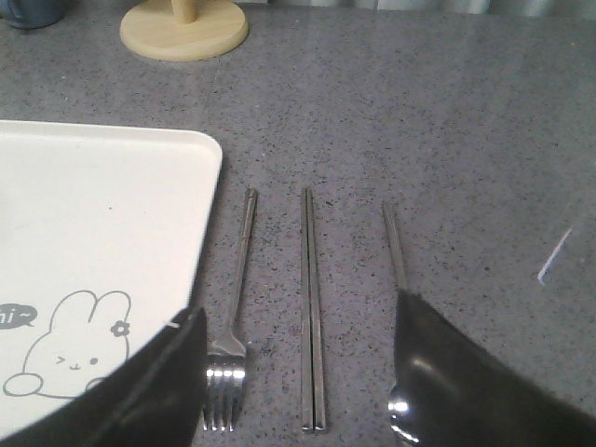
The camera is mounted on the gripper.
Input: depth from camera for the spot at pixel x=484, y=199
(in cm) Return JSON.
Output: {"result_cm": 37.8}
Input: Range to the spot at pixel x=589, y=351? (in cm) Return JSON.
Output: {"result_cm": 29.1}
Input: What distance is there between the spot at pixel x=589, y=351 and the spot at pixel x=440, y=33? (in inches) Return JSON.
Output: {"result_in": 16.4}
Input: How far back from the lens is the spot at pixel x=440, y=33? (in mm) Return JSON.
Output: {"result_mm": 570}
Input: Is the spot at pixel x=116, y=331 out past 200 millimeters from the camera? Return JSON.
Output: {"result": true}
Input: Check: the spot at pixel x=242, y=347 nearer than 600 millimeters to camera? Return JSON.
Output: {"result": true}
